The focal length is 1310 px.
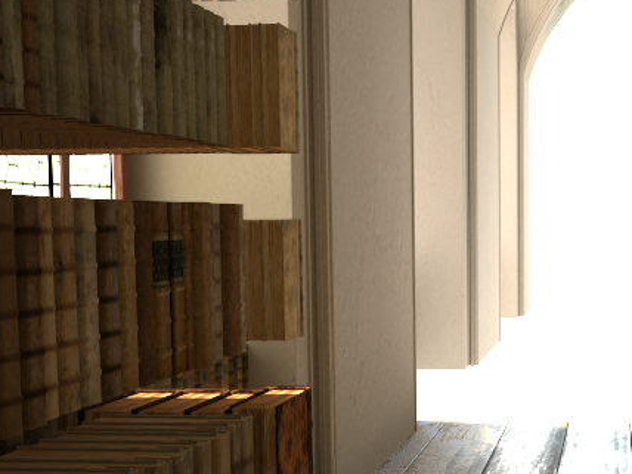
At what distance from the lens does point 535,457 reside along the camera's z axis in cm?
909

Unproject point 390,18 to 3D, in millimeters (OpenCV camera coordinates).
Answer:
(541, -1554, 9515)

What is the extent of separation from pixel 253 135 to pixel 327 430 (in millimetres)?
4716

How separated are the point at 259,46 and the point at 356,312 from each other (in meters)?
5.38

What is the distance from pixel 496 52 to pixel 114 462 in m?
16.1

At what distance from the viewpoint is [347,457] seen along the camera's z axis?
25.7 ft

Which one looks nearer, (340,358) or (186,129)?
(186,129)

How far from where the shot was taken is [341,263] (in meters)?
7.76

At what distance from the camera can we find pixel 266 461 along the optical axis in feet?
9.18

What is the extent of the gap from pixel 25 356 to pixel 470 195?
1355 cm

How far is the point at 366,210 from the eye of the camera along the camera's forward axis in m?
8.55

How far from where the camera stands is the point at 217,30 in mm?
2695

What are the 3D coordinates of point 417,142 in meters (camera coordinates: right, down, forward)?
(1.14, -1.06, 14.78)

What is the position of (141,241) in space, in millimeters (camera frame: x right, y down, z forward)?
(-273, 9, 2122)

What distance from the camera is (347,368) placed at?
7884 millimetres

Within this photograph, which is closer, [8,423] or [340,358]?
[8,423]

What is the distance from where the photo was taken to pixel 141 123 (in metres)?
2.30

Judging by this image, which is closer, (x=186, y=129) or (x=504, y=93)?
(x=186, y=129)

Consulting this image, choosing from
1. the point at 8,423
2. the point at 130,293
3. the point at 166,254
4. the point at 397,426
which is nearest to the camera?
the point at 8,423

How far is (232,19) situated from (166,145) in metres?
4.39

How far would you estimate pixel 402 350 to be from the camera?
9.87 metres

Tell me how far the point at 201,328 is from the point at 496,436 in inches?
313

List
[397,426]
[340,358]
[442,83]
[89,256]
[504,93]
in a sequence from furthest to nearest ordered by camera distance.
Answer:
[504,93]
[442,83]
[397,426]
[340,358]
[89,256]
